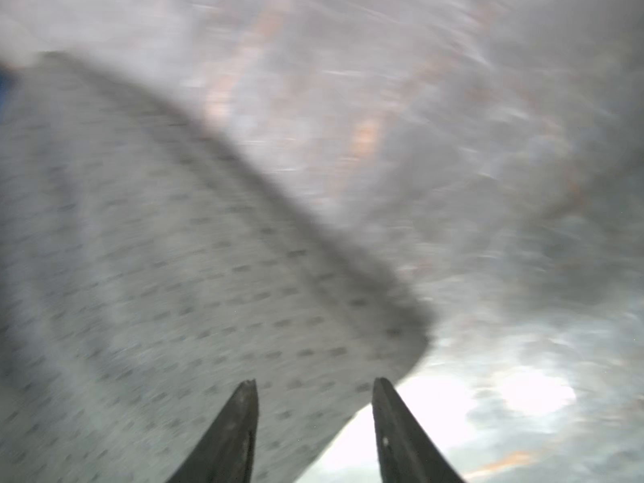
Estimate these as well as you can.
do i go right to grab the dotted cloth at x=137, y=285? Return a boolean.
False
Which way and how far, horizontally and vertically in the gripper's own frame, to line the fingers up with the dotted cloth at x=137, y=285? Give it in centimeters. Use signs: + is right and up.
[-13.4, -3.1]
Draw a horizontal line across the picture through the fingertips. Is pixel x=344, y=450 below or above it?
Below
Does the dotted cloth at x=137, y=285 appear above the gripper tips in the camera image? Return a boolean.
True
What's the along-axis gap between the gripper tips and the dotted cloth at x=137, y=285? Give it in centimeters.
10.4
